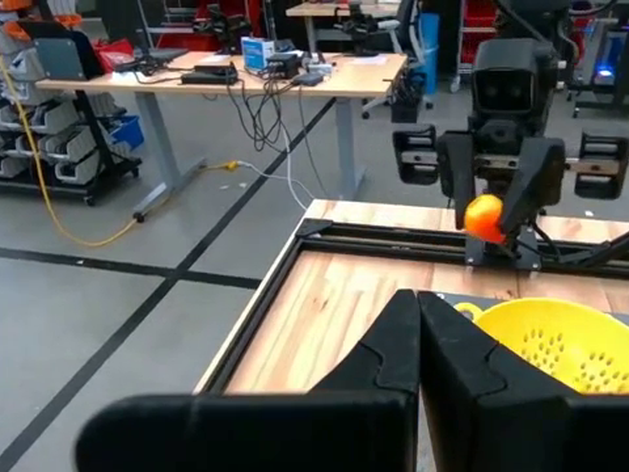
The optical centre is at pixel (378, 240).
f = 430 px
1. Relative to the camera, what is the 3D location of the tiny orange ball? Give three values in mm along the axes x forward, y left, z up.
287, -72, 19
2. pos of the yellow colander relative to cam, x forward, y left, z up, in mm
356, -163, -85
